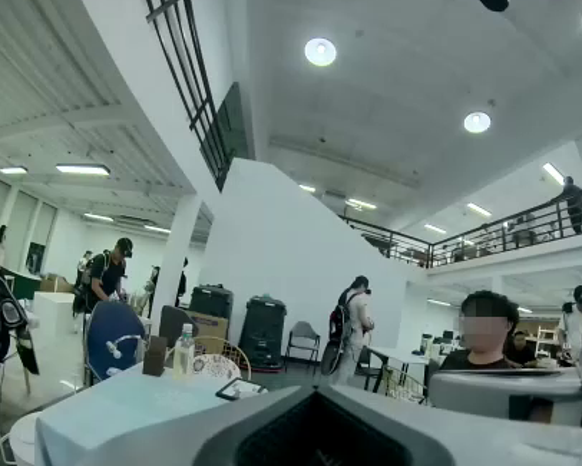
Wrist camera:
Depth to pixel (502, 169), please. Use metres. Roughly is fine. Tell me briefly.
The distance from the camera to pixel (502, 169) is 3.7 m.
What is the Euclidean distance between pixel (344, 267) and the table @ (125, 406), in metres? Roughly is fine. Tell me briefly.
The distance separating pixel (344, 267) and the table @ (125, 406) is roughly 3.7 m.
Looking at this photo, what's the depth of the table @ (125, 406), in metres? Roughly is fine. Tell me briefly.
The camera sees the table @ (125, 406) at a depth of 0.4 m.
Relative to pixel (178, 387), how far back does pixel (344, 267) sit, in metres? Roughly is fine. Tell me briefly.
The distance from the camera to pixel (344, 267) exceeds that to pixel (178, 387) by 3.1 m.
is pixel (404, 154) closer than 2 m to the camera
no
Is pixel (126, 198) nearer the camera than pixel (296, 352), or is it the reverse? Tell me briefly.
Comparing how far pixel (126, 198) and pixel (296, 352) are from the camera, the nearer is pixel (296, 352).
